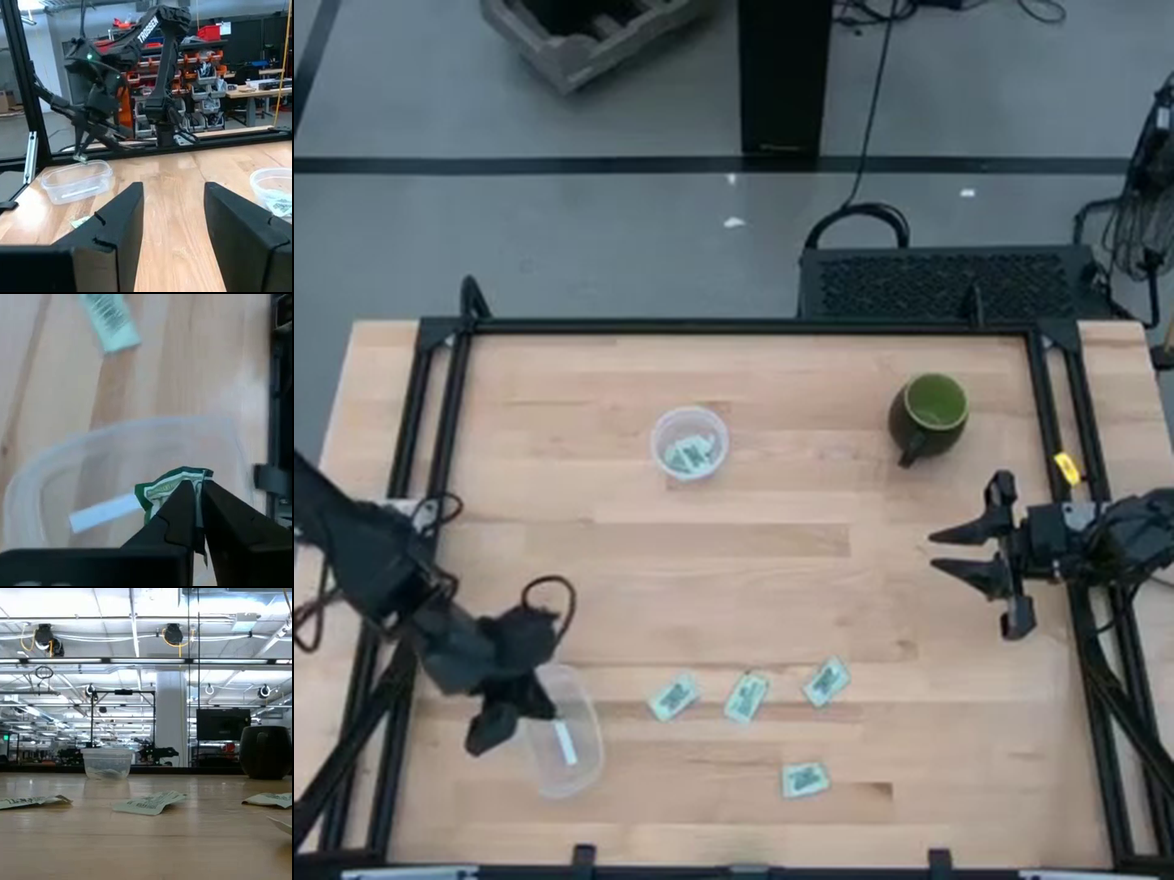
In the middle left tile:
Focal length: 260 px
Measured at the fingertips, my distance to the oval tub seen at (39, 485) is 104 millimeters.
